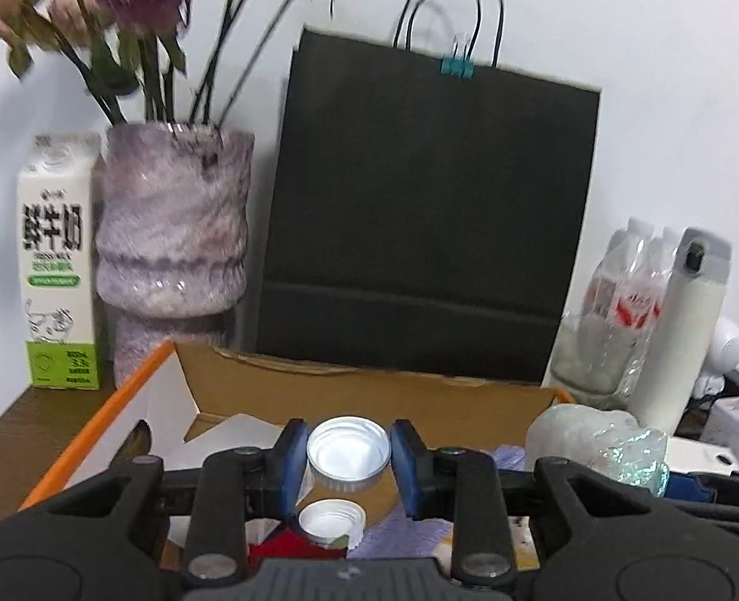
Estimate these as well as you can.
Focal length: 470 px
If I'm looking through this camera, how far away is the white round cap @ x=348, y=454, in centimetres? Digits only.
13.6
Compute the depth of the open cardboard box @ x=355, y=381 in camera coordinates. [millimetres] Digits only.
363
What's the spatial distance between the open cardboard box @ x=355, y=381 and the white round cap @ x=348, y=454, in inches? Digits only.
9.0
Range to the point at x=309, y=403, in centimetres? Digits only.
36.9
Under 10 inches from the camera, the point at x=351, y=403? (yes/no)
no
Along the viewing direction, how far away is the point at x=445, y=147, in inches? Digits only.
13.8
